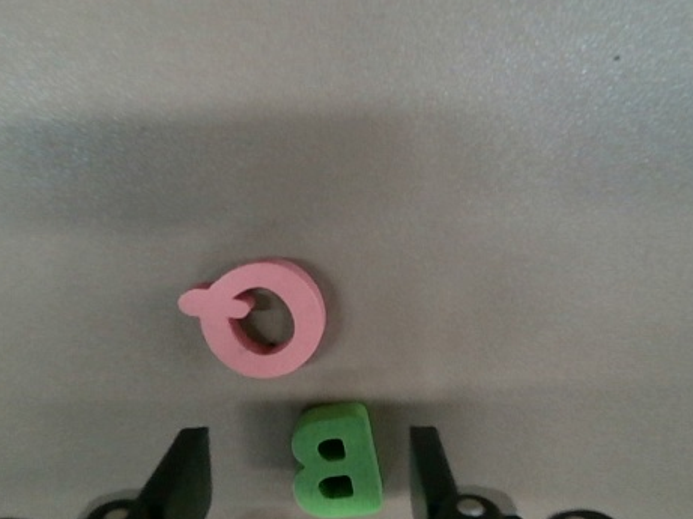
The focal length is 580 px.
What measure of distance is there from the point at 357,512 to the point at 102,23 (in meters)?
0.15

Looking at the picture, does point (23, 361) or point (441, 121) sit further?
point (23, 361)

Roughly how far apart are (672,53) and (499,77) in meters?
0.04

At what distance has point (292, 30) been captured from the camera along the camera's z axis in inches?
5.72

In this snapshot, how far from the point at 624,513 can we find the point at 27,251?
0.19 m

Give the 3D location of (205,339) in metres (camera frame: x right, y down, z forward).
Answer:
(-0.040, 0.023, 0.166)

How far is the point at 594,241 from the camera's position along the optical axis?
0.496 ft

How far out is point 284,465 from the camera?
0.17 m

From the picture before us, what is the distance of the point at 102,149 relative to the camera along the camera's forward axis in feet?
0.51

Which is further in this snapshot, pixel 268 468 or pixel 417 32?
pixel 268 468

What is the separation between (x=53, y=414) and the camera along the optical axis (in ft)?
0.57

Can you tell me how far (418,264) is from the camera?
156 millimetres

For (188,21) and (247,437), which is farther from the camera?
(247,437)

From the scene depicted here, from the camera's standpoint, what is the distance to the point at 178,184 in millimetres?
156

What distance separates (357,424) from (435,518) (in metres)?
0.05

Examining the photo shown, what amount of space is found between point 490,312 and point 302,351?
0.169 ft

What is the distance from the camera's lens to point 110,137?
0.15m

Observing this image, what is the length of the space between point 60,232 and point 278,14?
8.5 centimetres

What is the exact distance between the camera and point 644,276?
5.99 inches

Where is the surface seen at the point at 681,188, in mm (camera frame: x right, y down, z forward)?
(85, -18, 147)

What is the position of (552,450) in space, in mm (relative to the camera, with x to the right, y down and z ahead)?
(58, 54, 165)
